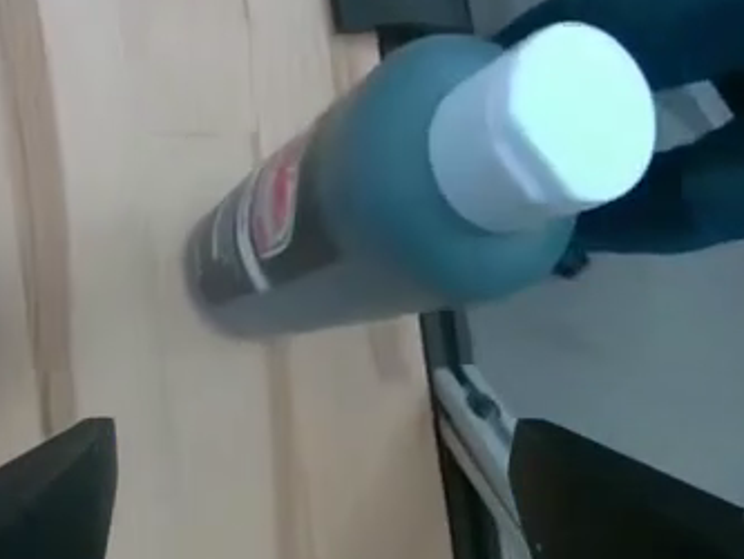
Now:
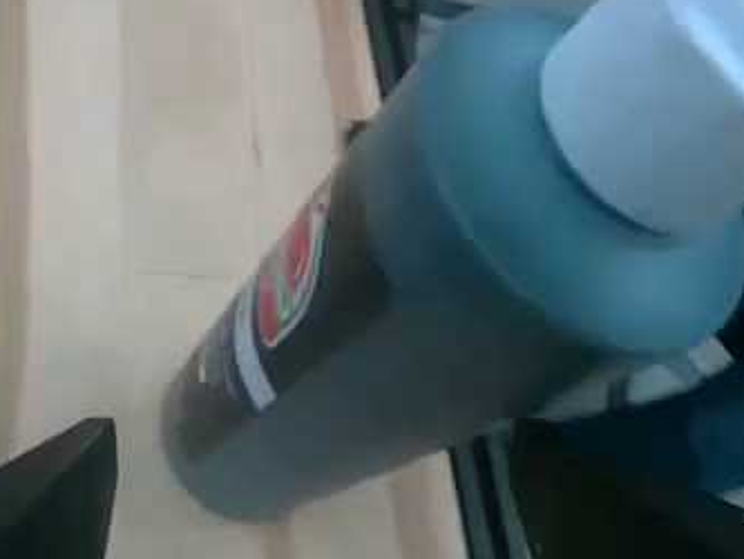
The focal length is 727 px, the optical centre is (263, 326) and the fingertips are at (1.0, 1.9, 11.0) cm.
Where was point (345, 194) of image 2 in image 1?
[308, 173]
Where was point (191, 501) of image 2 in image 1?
[210, 332]
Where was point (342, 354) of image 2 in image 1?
[313, 276]
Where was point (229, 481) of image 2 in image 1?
[240, 323]
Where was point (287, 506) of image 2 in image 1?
[284, 336]
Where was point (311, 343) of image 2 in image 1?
[291, 265]
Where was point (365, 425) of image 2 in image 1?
[333, 312]
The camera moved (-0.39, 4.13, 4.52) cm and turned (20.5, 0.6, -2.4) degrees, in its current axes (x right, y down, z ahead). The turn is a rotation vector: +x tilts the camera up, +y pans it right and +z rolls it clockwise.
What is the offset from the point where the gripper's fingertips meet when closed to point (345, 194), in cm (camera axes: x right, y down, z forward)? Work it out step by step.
In image 1: (308, 173)
Lens distortion: small
Without the rotation = (308, 173) rotated by (-20.5, -0.6, 2.4) degrees = (301, 438)
Parallax in y = 438 - 194 = 244 px
Pixels from centre = 438 - 326 = 112 px
Depth = (focal length * move down - pixels from centre * move ahead) / parallax = (727 * 4.13 - 112 * 4.52) / 244 = (3002.51 - 506.24) / 244 = 2496.27 / 244 = 10.2 cm
Right of the camera = (x - centre x) * depth / focal length = (345 - 263) * 10.2 / 727 = 1.2 cm
Down from the camera = (y - centre y) * depth / focal length = (194 - 326) * 10.2 / 727 = -1.9 cm
From the fingertips = (right, down, depth) - fingertips = (1.2, -1.9, 10.2) - (1.0, 1.9, 11.0) = (0.2, -3.8, -0.8) cm
Between the fingers? no
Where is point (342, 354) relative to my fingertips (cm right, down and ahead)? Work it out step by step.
In image 1: (313, 276)
Lens distortion: small
Without the rotation = (313, 276) rotated by (-20.5, -0.6, 2.4) degrees = (304, 544)
Parallax in y = 544 - 354 = 190 px
Pixels from centre = 544 - 326 = 218 px
Depth = (focal length * move down - pixels from centre * move ahead) / parallax = (727 * 4.13 - 218 * 4.52) / 190 = (3002.51 - 985.36) / 190 = 2017.15 / 190 = 10.6 cm
Right of the camera = (x - centre x) * depth / focal length = (342 - 263) * 10.6 / 727 = 1.2 cm
Down from the camera = (y - centre y) * depth / focal length = (354 - 326) * 10.6 / 727 = 0.4 cm
From the fingertips = (right, down, depth) - fingertips = (1.2, 0.4, 10.6) - (1.0, 1.9, 11.0) = (0.2, -1.5, -0.4) cm
Between the fingers? maybe
